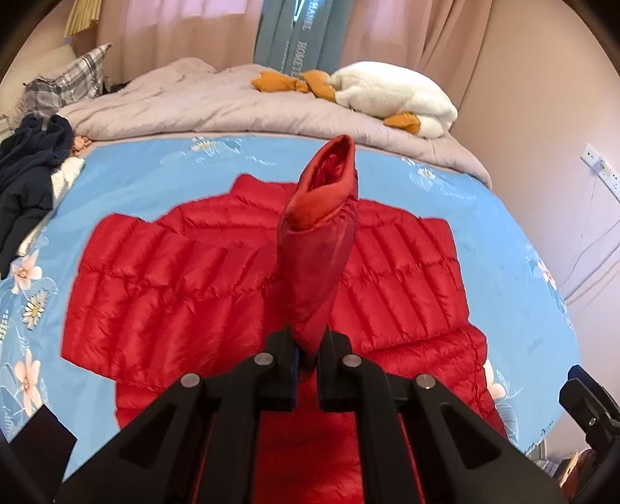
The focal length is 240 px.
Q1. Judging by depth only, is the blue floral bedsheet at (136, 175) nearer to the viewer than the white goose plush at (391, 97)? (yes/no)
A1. yes

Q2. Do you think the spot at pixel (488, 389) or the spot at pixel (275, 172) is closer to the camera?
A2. the spot at pixel (488, 389)

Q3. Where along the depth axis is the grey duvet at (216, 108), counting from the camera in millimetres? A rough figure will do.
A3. approx. 508 mm

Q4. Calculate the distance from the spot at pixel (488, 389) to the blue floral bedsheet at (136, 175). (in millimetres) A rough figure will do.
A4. approx. 679 mm

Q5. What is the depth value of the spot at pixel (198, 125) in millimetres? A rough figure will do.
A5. approx. 502 mm

